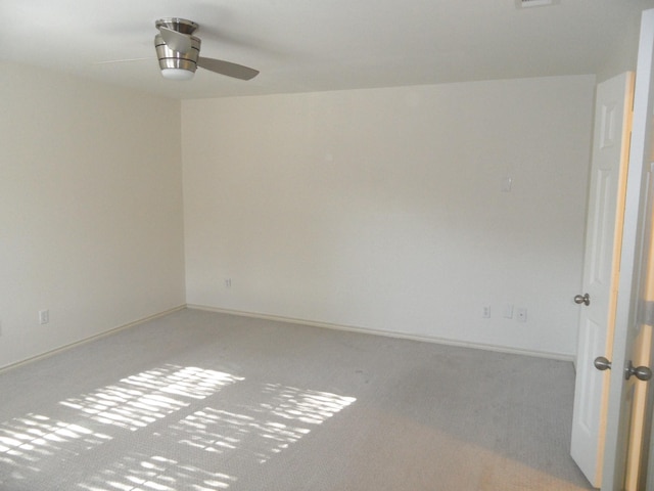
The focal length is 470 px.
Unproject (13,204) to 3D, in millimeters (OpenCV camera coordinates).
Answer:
(-2343, -310, 3521)

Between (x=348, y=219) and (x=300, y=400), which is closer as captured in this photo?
(x=300, y=400)

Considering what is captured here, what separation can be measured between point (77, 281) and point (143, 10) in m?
2.62

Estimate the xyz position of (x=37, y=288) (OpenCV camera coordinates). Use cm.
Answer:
(-230, 34, 374)

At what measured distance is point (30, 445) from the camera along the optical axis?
8.41 feet

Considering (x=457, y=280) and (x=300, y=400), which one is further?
(x=457, y=280)

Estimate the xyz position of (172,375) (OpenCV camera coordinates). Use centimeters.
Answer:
(-116, 98, 354)

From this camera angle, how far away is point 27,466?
238cm

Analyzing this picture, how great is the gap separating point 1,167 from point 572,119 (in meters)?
4.32

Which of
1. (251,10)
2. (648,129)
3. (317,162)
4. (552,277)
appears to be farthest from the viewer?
(317,162)

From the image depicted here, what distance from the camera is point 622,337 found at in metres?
1.57

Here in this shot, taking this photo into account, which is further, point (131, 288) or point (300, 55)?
point (131, 288)

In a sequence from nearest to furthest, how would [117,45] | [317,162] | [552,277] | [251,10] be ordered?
[251,10], [117,45], [552,277], [317,162]

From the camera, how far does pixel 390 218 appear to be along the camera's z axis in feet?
14.3

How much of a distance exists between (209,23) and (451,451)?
8.58 ft

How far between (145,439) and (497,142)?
3.37m

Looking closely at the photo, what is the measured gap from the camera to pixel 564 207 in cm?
379

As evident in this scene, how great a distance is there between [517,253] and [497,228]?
0.26 metres

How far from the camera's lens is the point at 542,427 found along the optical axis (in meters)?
2.82

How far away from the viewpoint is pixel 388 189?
433cm

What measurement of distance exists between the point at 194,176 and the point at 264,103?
1.15 metres

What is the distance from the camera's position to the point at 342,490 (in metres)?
2.22

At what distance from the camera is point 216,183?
5086 mm
